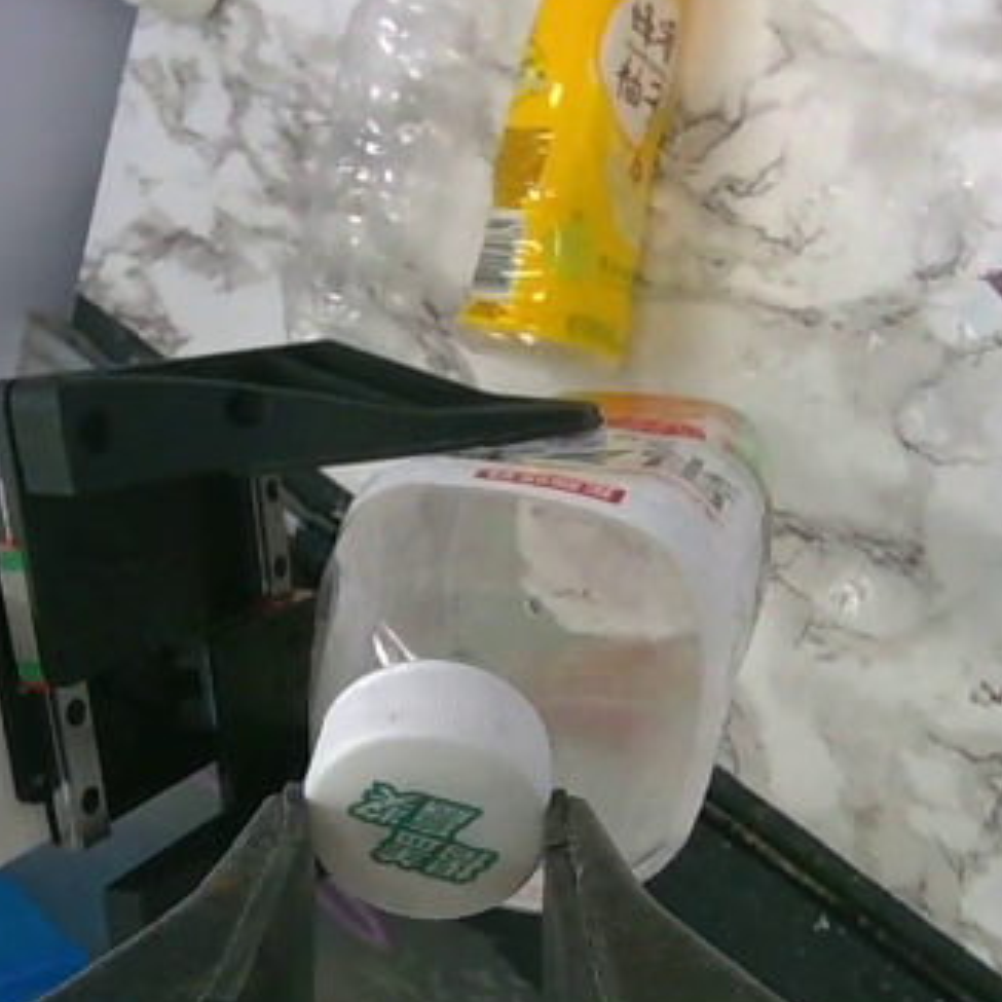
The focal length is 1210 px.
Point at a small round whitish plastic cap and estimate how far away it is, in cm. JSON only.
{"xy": [433, 759], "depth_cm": 13.8}
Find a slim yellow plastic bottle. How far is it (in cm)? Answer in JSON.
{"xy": [596, 87], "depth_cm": 41.9}
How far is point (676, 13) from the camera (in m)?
0.442
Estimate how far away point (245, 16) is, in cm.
62.0
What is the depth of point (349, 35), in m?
0.530
